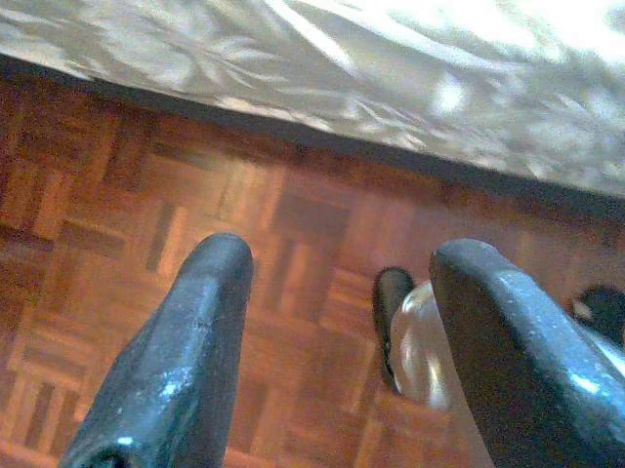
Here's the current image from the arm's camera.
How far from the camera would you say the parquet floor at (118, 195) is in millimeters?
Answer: About 737 millimeters
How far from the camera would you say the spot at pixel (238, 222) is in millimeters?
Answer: About 709 millimeters
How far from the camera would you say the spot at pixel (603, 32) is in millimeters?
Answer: About 265 millimeters
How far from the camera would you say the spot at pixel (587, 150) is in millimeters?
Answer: About 377 millimeters
